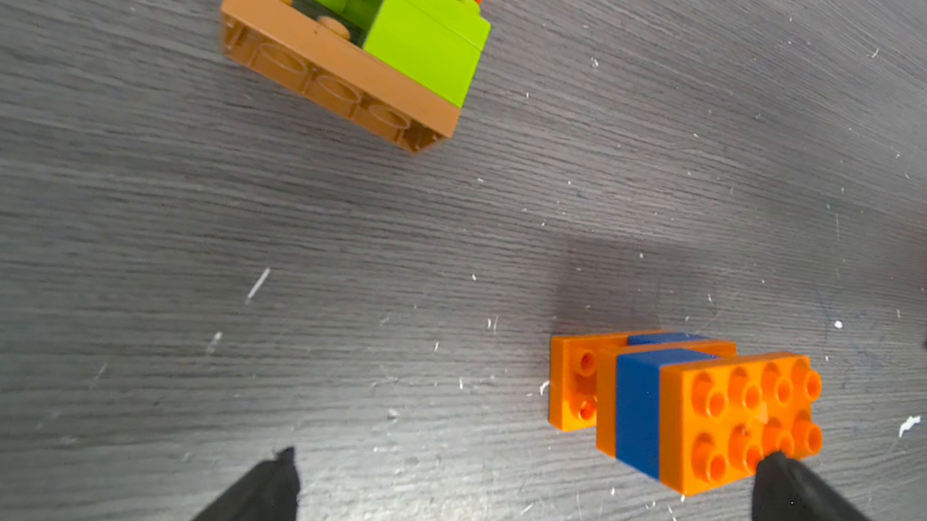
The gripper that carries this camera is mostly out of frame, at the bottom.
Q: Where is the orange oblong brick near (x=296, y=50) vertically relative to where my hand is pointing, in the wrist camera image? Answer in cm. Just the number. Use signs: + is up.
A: 6.6
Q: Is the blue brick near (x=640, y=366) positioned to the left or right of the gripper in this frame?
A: right
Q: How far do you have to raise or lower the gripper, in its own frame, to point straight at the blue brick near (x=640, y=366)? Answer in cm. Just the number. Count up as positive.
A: -2.1
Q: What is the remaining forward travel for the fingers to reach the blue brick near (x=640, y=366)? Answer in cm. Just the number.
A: 5.4
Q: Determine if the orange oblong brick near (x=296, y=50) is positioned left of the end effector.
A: yes
